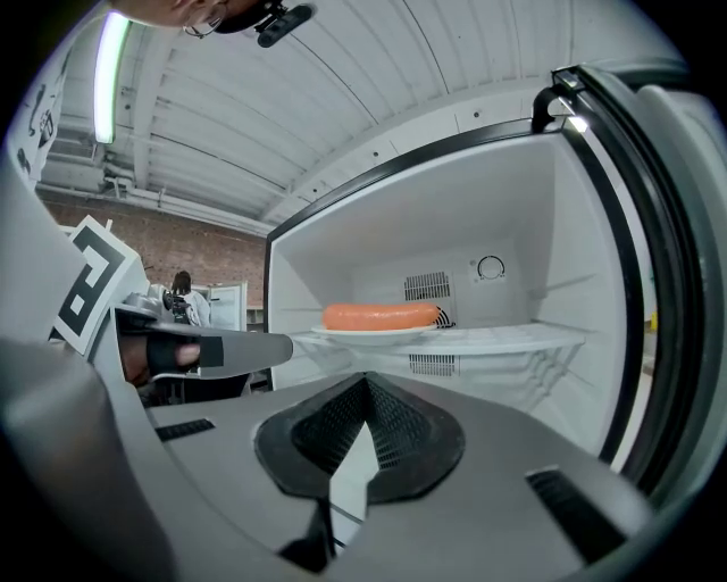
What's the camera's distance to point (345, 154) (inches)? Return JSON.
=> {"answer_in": 58.4}
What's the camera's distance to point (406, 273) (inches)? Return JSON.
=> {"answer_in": 13.3}
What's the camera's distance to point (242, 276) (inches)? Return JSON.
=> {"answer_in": 88.2}
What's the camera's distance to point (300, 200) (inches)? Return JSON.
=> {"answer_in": 91.3}
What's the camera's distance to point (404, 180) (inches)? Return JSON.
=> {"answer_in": 5.5}
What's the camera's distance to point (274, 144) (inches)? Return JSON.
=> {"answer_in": 53.5}
